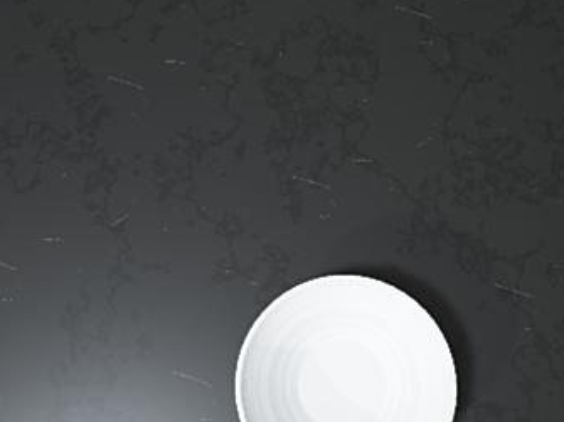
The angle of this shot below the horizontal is 72 deg.
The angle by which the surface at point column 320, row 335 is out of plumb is 50 deg.
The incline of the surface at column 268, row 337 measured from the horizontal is 48 deg.
